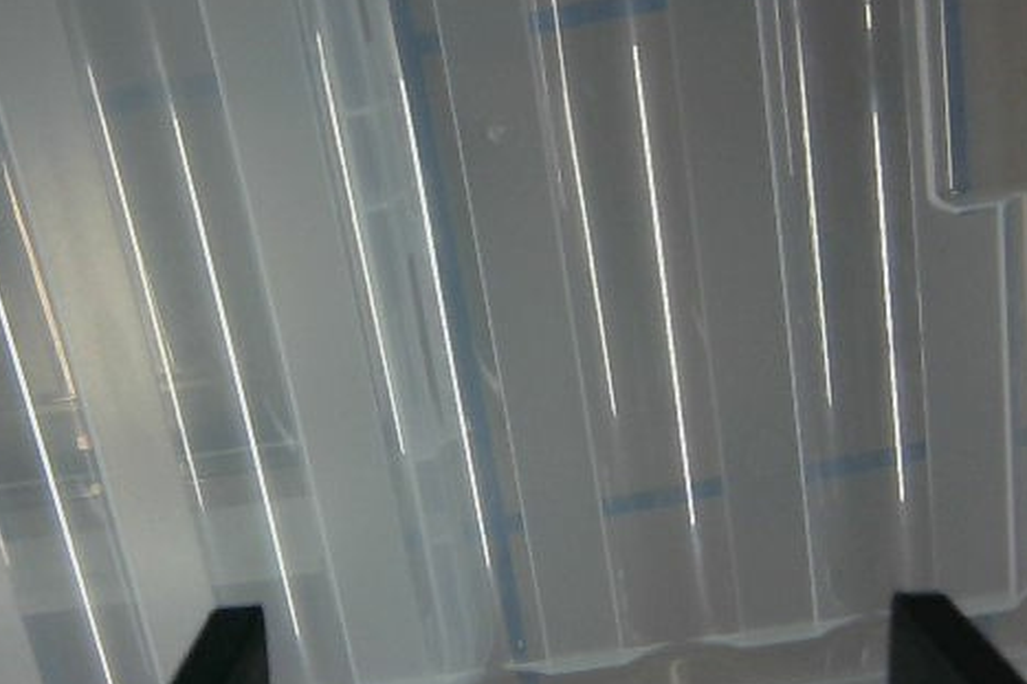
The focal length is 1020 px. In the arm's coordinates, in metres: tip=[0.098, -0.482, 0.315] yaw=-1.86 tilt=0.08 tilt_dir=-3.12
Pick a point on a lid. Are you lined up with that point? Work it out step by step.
Lid: pixel (500, 203)
Going straight down, the gripper lands at: (525, 357)
Error right in the image ≈ -0.007 m
Error up in the image ≈ 0.047 m
Image right, in the arm's axes = (cos(yaw), sin(yaw)) = (cos(-1.86), sin(-1.86)) = (-0.285, -0.958)
Image up, in the arm's axes = (-sin(yaw), cos(yaw)) = (0.958, -0.285)
Move = error right × image right + error up × image up = -0.007 × (-0.285, -0.958) + 0.047 × (0.958, -0.285) = (0.047, -0.007) m
Target = tip + move = (0.098, -0.482) + (0.047, -0.007) = (0.145, -0.489) m
Distance to move = √(0.047² + (-0.007)²) = 0.048 m
Lined up (within 0.02 m)? 0.048 ≥ 0.02, so no
